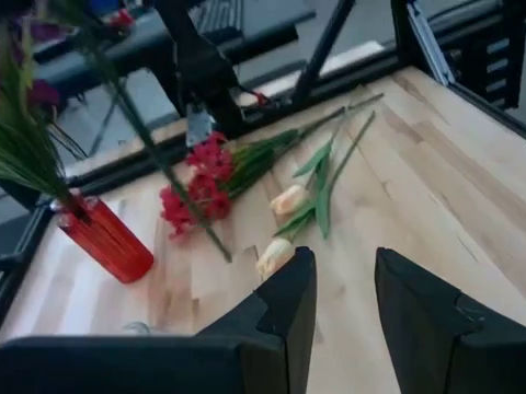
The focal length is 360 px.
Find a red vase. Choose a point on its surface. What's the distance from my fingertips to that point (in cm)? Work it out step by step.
Where the fingertips would meet: pixel (347, 262), depth ~ 11.0 cm
Red vase: pixel (88, 220), depth ~ 40.7 cm
Forward = object depth - fingertip depth = 40.7 - 11.0 = 29.7 cm
Right of the fingertips ~ -27.1 cm
Down from the fingertips ~ 0.4 cm
Distance = sqrt(forward**2 + right**2 + down**2) = sqrt(29.7**2 + (-27.1)**2 + 0.4**2) = 40.2 cm
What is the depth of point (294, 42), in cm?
91.8
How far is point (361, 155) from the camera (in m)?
0.512
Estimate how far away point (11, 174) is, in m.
0.343
